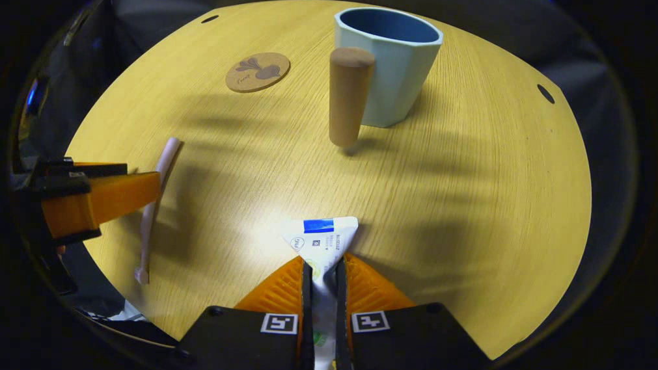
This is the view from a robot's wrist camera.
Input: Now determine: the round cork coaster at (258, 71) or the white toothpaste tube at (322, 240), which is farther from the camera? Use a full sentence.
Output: For the round cork coaster at (258, 71) versus the white toothpaste tube at (322, 240), the deeper object is the round cork coaster.
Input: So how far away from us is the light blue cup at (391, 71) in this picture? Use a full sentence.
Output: From where the picture was taken, the light blue cup at (391, 71) is about 11.0 cm away.
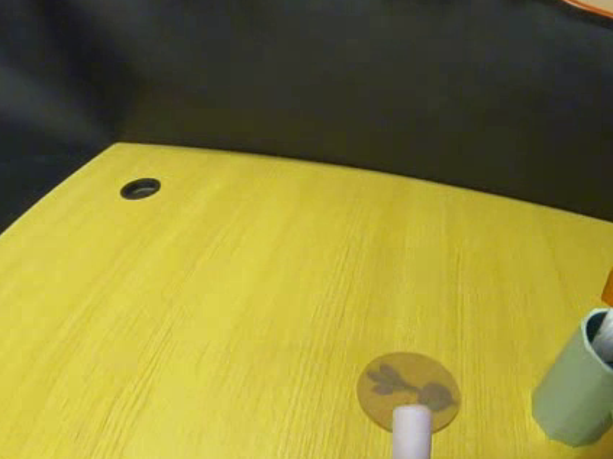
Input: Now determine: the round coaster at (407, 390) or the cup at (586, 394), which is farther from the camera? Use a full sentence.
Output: For the round coaster at (407, 390) versus the cup at (586, 394), the deeper object is the round coaster.
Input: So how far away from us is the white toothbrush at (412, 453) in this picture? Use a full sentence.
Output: From where the picture was taken, the white toothbrush at (412, 453) is about 12.0 cm away.
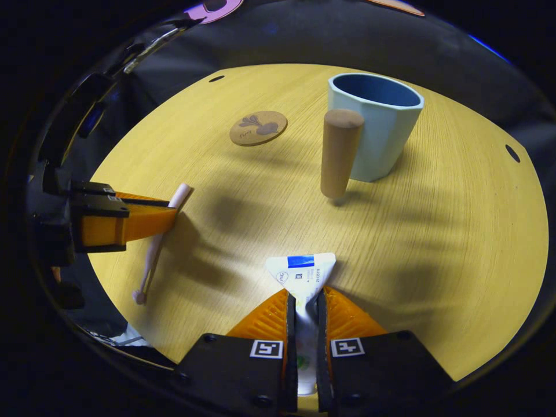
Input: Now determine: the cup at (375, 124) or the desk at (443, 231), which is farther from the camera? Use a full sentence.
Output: For the cup at (375, 124) versus the desk at (443, 231), the deeper object is the desk.
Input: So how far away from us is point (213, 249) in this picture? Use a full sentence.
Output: From where the picture was taken, point (213, 249) is about 16.9 cm away.
